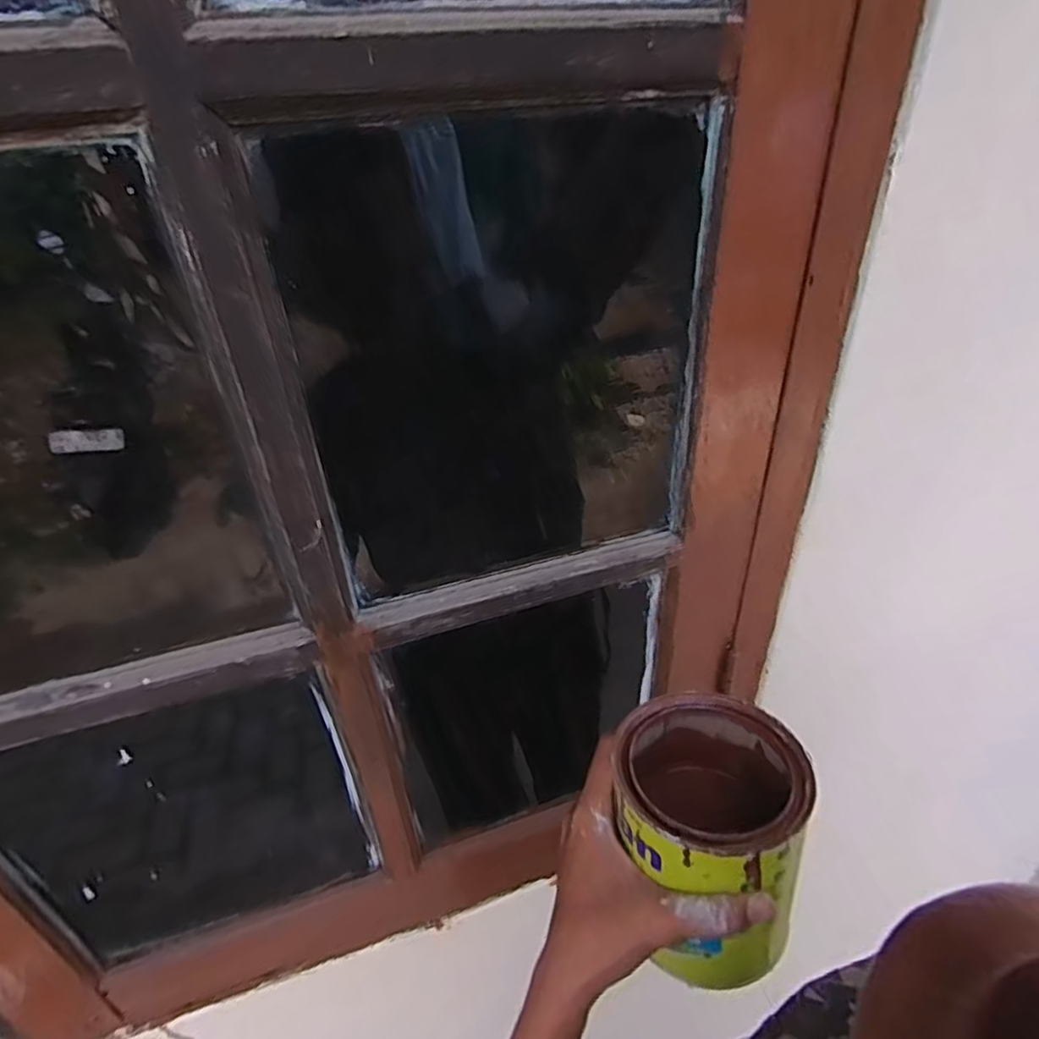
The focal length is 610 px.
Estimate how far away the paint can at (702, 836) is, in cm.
35.5
